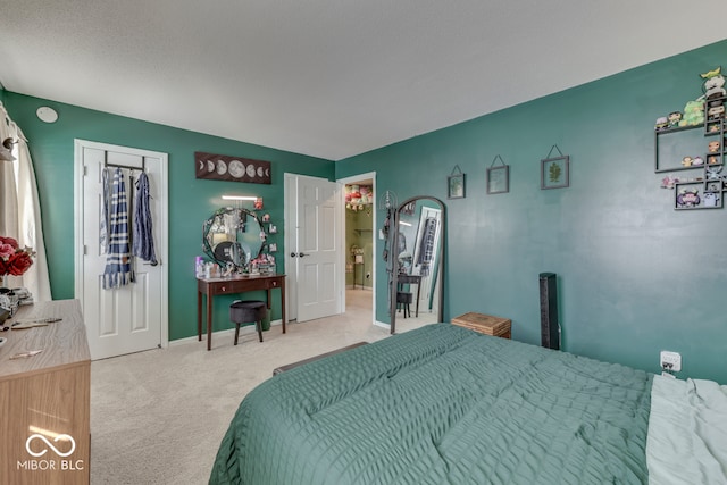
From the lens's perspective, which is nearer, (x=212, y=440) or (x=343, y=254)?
(x=212, y=440)

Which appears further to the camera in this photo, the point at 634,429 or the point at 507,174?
the point at 507,174

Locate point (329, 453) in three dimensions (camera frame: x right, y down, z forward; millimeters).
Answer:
(-96, 606, 879)

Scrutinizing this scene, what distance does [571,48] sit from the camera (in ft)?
6.63

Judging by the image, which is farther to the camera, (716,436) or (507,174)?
(507,174)

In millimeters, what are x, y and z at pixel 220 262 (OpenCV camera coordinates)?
(-1781, 255, 3830)

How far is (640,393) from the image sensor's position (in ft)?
4.04

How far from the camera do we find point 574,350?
254 centimetres

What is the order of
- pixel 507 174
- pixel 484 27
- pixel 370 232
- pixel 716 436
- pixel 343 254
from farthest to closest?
pixel 370 232 > pixel 343 254 > pixel 507 174 > pixel 484 27 > pixel 716 436

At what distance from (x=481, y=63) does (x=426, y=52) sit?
43 centimetres

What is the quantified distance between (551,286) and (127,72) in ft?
12.1

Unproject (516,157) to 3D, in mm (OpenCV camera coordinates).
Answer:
(1451, -809, 2910)

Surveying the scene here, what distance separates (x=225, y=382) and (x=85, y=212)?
2.19 m

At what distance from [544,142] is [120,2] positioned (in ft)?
10.2

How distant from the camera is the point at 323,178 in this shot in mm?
4836

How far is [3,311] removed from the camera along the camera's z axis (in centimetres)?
153

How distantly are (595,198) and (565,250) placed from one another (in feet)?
1.55

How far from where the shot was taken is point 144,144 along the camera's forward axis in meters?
3.33

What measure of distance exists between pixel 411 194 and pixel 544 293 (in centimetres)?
192

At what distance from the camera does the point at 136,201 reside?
10.6 feet

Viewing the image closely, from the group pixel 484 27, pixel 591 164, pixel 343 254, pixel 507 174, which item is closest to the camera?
pixel 484 27

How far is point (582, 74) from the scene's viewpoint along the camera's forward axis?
2342 mm

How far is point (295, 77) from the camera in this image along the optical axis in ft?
7.82
